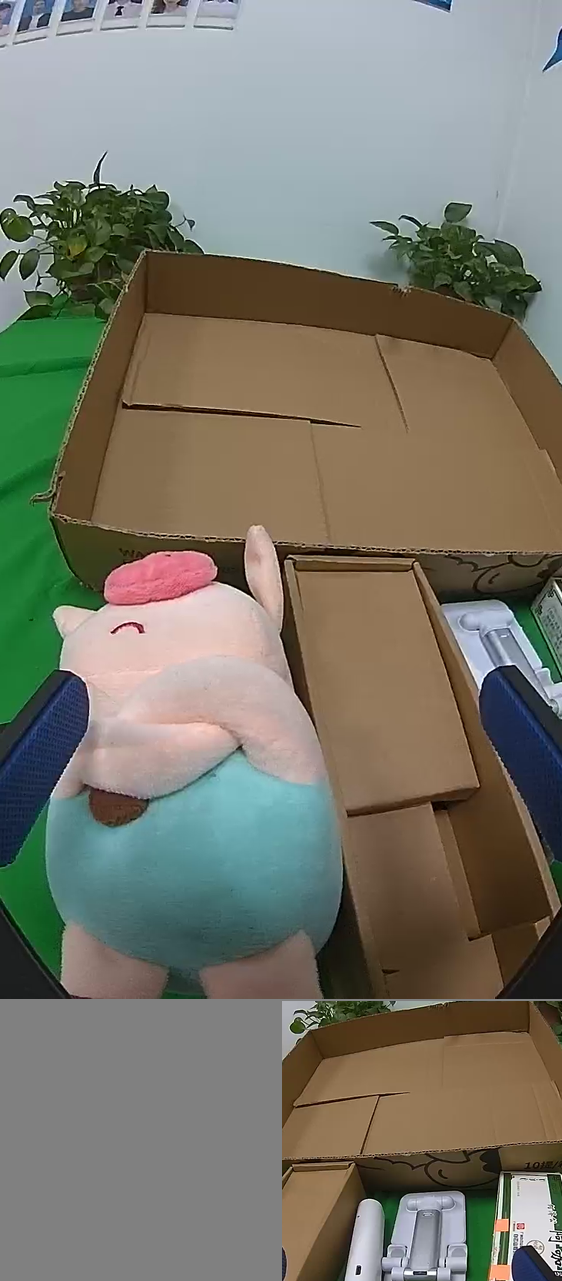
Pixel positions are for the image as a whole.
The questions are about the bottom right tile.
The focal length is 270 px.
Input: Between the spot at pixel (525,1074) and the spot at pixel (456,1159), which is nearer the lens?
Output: The spot at pixel (456,1159).
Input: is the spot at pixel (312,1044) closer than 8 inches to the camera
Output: No.
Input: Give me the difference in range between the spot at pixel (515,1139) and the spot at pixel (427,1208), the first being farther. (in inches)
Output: 2.3 inches.
